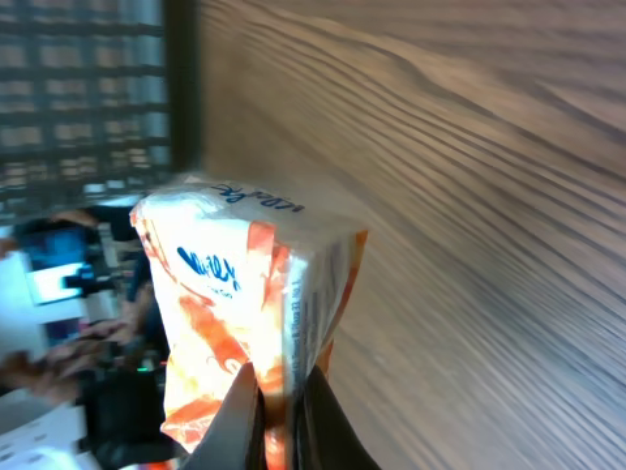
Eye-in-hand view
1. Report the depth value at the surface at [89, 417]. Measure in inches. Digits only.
14.8
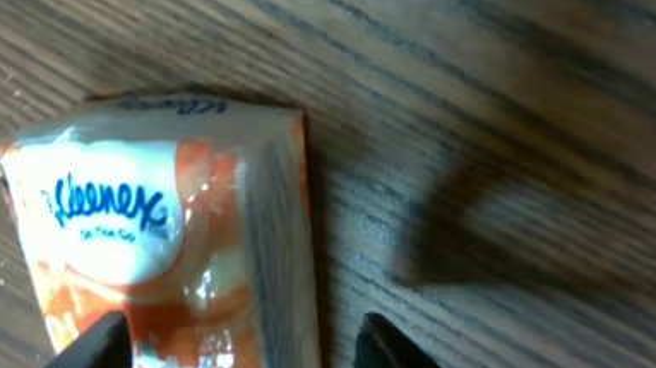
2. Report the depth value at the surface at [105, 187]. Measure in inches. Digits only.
3.3
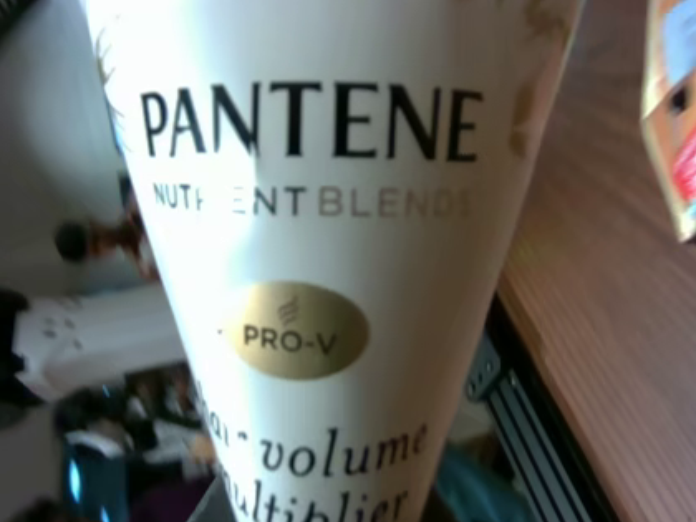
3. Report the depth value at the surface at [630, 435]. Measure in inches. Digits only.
12.9
